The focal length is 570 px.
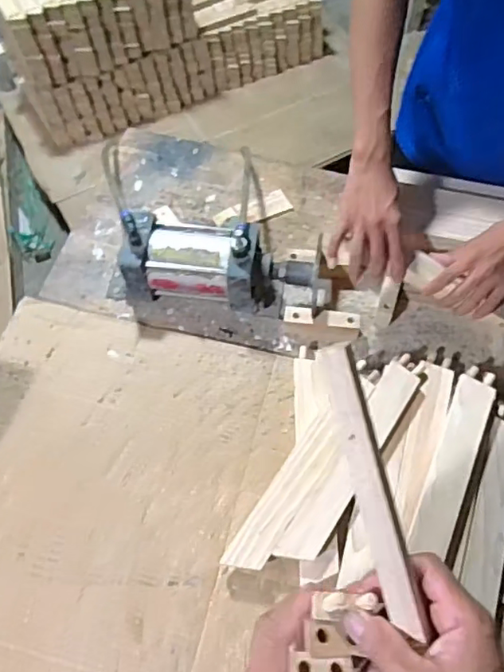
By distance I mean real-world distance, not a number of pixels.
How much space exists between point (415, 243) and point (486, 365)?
20.3 cm

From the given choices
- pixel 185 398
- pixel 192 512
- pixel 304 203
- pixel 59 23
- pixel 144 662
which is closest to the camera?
pixel 144 662

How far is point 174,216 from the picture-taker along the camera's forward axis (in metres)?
0.938

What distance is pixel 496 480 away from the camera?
0.700 meters

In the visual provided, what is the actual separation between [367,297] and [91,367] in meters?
0.419

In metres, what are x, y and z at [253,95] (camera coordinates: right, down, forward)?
(0.006, -0.870, 2.094)

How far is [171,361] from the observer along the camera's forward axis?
809mm

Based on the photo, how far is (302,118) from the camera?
7.063 ft

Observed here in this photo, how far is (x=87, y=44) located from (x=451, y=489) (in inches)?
62.65

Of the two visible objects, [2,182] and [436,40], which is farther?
[2,182]

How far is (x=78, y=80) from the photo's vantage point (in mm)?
1732

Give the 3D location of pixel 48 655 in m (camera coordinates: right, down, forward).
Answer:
(-0.232, 0.365, 0.643)

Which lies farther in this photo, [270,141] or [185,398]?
[270,141]

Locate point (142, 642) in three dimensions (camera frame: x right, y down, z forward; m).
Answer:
(-0.125, 0.351, 0.645)

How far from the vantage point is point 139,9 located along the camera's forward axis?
1677mm

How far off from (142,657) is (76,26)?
1.612 m

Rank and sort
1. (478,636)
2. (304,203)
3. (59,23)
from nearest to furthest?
1. (478,636)
2. (304,203)
3. (59,23)

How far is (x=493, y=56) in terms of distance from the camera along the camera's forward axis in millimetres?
780

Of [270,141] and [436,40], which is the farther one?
[270,141]

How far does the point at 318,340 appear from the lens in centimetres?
81.4

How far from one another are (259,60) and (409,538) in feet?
6.011

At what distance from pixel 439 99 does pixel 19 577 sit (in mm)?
887

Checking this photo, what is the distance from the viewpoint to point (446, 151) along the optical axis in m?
0.912
